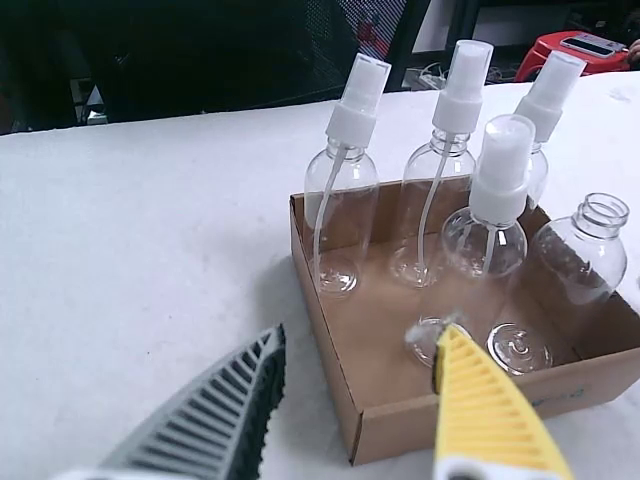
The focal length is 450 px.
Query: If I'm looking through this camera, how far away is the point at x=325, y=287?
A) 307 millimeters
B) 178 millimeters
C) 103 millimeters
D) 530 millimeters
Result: A
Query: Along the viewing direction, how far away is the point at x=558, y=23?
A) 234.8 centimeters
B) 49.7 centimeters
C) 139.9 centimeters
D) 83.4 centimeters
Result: A
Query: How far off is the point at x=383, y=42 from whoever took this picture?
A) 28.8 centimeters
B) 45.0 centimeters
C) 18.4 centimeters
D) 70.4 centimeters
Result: D
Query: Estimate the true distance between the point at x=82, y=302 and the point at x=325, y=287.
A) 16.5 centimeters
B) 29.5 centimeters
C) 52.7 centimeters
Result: A
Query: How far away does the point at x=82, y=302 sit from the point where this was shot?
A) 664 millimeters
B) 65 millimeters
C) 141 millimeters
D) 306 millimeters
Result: D
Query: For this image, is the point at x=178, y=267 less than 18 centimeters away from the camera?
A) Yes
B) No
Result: B
